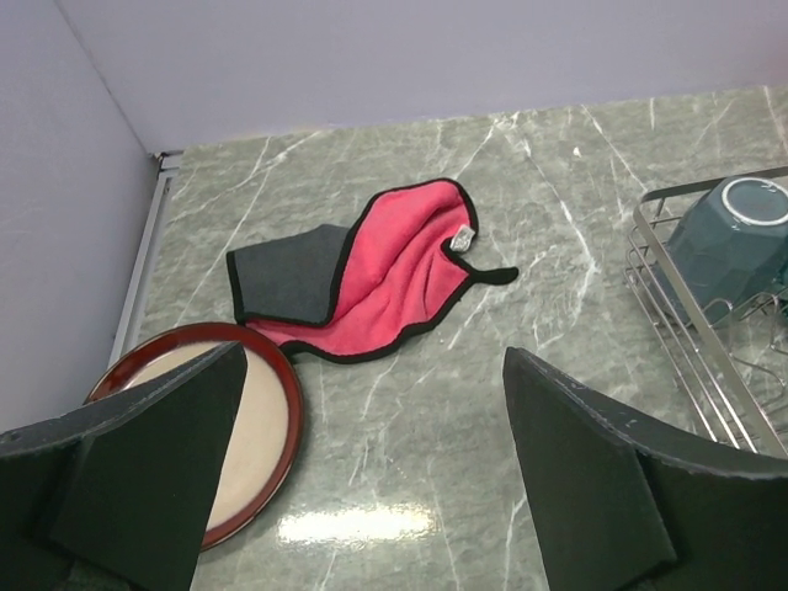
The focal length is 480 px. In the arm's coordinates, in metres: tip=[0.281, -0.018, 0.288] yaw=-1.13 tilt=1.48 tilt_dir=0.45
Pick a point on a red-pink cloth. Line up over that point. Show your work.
Red-pink cloth: at (371, 272)
Spot straight below the gripper: (405, 520)
Gap right in the image ≈ -0.034 m
Gap up in the image ≈ 0.228 m
Image right, in the arm's axes = (cos(yaw), sin(yaw)) = (cos(-1.13), sin(-1.13)) = (0.427, -0.904)
Image up, in the arm's axes = (-sin(yaw), cos(yaw)) = (0.904, 0.427)
Move = gap right * image right + gap up * image up = -0.034 * (0.427, -0.904) + 0.228 * (0.904, 0.427) = (0.192, 0.128) m
New position = tip + move = (0.281, -0.018) + (0.192, 0.128) = (0.473, 0.110) m
Length of the move = sqrt(0.192^2 + 0.128^2) = 0.231 m
Lined up already (within 0.02 m)? 0.231 >= 0.02, so no
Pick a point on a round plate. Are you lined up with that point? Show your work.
Round plate: at (248, 431)
Spot straight below the gripper: (405, 520)
Gap right in the image ≈ -0.138 m
Gap up in the image ≈ 0.070 m
Image right, in the arm's axes = (cos(yaw), sin(yaw)) = (cos(-1.13), sin(-1.13)) = (0.427, -0.904)
Image up, in the arm's axes = (-sin(yaw), cos(yaw)) = (0.904, 0.427)
Move = gap right * image right + gap up * image up = -0.138 * (0.427, -0.904) + 0.070 * (0.904, 0.427) = (0.004, 0.155) m
New position = tip + move = (0.281, -0.018) + (0.004, 0.155) = (0.285, 0.137) m
Length of the move = sqrt(0.004^2 + 0.155^2) = 0.155 m
Lined up (within 0.02 m)? 0.155 >= 0.02, so no
